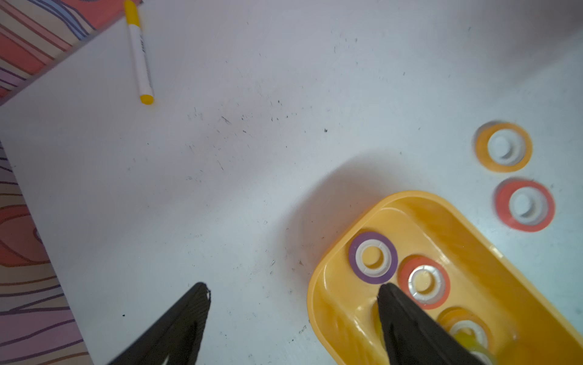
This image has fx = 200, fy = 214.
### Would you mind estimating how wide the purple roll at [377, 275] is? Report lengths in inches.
2.1 inches

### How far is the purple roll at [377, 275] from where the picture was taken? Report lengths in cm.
23.5 centimeters

